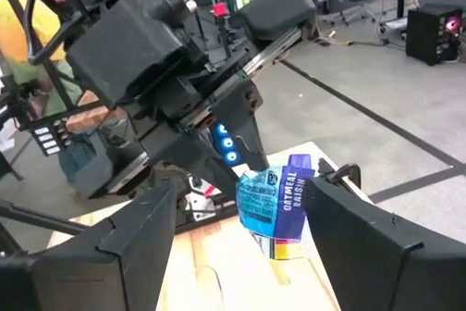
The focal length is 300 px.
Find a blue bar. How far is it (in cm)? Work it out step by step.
Pixel: (275, 200)
Endpoints: (264, 236), (278, 166)
Apparent span = √((278 - 264)² + (236 - 166)²) = 71 px
Physical span ≈ 2.9 cm
Distance from the camera = focal length · physical span / apparent span = 300 · 2.9 / 71 = 12.3 cm
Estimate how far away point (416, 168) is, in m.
1.851
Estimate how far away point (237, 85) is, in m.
0.181
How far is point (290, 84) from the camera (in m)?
3.486
